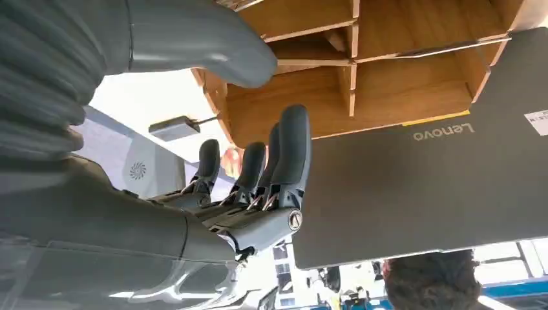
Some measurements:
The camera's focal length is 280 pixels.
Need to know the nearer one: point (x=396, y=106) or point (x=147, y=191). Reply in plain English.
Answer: It looks like point (x=396, y=106) is nearer.
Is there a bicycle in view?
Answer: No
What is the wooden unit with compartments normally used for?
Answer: Storing or organizing things
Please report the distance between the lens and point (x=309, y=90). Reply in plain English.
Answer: Looks like 9.3 inches.
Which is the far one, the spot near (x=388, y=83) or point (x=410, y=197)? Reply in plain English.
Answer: It would be point (x=410, y=197).
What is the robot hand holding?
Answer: Nothing
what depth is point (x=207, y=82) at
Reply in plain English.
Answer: Somewhere near 7.7 inches.
